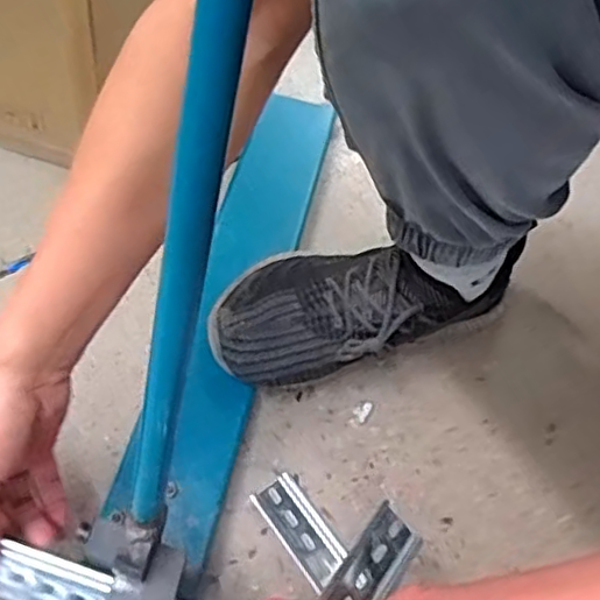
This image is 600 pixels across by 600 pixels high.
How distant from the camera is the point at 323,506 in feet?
1.876

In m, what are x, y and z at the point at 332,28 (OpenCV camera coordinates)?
(0.013, -0.106, 0.260)

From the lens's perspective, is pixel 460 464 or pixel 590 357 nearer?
pixel 460 464

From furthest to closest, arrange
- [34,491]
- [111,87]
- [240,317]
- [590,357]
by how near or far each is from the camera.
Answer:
[590,357], [240,317], [34,491], [111,87]

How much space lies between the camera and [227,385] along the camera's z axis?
0.569 metres

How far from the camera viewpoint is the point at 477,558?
1.883 ft

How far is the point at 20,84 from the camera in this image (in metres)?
0.593

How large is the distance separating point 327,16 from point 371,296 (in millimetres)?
329

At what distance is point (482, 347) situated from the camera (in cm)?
65.7

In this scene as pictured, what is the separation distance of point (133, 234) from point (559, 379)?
0.426 meters

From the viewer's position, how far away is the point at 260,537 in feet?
1.812

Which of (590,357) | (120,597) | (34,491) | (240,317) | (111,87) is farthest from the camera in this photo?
(590,357)

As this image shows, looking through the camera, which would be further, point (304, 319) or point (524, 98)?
point (304, 319)

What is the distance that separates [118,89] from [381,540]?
1.065ft

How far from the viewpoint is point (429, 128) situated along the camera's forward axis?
29.4cm

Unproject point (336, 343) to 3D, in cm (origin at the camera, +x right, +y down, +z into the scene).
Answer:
(2.7, 3.2, 57.0)

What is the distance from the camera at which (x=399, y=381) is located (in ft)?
2.074

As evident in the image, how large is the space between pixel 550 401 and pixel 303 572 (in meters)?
0.263

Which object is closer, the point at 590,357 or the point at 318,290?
the point at 318,290

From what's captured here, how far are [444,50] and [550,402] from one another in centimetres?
47.6

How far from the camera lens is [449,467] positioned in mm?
601

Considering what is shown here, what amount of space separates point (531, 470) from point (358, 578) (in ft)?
0.724

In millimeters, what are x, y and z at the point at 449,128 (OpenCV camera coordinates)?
(61, -72, 288)
